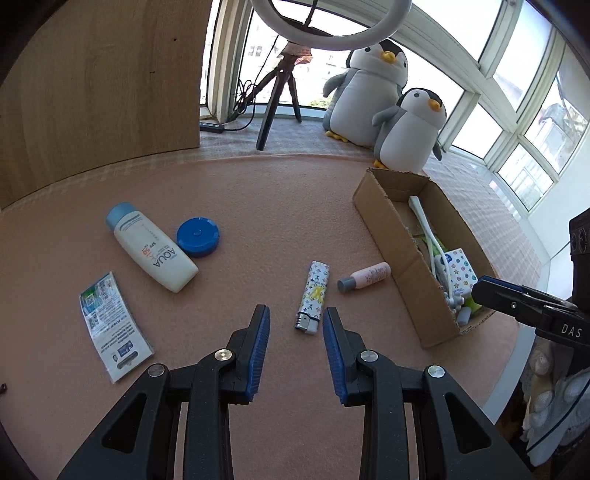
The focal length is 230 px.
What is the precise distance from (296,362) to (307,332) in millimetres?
32

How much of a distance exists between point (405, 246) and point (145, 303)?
11.54 inches

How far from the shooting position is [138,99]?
23.5 cm

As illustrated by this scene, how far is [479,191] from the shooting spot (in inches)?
25.26

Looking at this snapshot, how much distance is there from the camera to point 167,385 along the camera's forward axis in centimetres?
5.9

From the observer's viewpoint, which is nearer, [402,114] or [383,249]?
[383,249]

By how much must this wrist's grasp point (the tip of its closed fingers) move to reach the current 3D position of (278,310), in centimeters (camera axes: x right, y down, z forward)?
(-1.7, 2.4, 9.1)

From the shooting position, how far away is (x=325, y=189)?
351 millimetres

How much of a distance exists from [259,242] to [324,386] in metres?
0.171

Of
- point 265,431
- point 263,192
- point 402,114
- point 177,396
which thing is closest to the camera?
point 177,396

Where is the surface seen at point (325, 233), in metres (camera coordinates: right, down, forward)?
(0.038, -0.025, 0.296)

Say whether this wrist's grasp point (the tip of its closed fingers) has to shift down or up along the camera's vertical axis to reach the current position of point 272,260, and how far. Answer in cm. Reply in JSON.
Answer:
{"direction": "up", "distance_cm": 2.6}

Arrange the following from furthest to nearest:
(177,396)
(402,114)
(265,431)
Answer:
1. (402,114)
2. (265,431)
3. (177,396)

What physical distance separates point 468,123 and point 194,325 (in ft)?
4.240

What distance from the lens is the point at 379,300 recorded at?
256 millimetres

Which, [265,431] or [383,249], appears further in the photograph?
[383,249]

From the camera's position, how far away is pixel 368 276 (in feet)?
0.819

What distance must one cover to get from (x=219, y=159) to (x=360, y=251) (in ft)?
0.858

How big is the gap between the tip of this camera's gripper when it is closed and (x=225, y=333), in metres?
0.101

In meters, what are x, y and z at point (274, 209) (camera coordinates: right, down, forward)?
(-0.029, -0.057, 0.299)

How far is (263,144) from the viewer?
14.88 inches

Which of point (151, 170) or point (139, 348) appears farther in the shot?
point (151, 170)

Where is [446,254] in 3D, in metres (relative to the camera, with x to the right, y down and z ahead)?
(0.221, 0.004, 0.282)

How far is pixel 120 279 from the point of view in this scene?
0.192 metres

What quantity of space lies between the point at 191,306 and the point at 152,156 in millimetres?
293

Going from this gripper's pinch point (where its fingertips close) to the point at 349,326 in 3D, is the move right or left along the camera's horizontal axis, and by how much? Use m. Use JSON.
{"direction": "right", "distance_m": 0.057}

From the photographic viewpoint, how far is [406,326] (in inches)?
9.53
